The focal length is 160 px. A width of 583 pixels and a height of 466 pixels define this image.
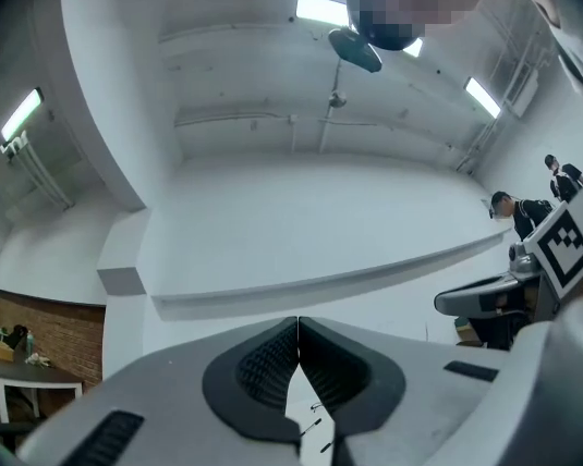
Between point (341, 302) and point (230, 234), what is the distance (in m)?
0.989

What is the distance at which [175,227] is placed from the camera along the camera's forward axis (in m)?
1.240

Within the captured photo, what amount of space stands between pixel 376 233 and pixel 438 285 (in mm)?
855

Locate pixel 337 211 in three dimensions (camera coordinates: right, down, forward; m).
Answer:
(0.413, -0.194, 1.450)

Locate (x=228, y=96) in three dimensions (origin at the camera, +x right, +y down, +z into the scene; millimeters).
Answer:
(-730, -1565, 1514)

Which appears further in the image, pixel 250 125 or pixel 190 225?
pixel 250 125

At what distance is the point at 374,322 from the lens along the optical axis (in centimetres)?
105.2

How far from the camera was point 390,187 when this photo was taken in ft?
5.766

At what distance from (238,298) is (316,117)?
2050mm

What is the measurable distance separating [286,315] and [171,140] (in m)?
2.090

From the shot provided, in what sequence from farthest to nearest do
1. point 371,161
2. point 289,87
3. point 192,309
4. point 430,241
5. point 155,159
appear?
point 371,161, point 289,87, point 430,241, point 155,159, point 192,309

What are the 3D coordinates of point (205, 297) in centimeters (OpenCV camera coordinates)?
(-63.3, 47.3, 108.7)

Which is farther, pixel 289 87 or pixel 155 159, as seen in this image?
pixel 289 87

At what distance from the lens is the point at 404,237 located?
4.377ft

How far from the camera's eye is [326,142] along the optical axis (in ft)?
6.452

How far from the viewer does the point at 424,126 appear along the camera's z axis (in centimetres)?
200.5

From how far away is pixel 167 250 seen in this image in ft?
3.640

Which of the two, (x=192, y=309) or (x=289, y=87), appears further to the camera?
(x=289, y=87)

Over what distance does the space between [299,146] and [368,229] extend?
1.377 m

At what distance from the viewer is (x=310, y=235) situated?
1.280 m

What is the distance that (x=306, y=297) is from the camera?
1.153m

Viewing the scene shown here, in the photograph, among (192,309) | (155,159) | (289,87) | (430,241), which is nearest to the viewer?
(192,309)

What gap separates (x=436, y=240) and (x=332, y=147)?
1692mm
